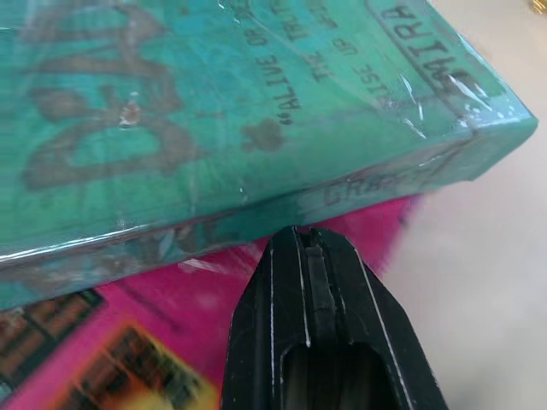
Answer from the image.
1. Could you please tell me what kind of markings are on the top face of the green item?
Dark printed lettering
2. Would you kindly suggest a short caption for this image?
Black gripper beside stacked items
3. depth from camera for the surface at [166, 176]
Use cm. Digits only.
8.1
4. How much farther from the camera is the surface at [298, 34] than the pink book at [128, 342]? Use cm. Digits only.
2.1
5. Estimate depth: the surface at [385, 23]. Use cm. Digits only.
11.9
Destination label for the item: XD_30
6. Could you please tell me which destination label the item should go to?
The item should go to XD_30.
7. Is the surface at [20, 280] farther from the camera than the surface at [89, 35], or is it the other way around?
surface at [89, 35]
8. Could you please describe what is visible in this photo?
A worn teal-green book or box with a shiny, clear covering lies on top of a bright pink item with a colourful picture on it. A black gripper reaches in from the bottom, with its tip close to the edge of the green item. The surface around them is pale and out of focus.
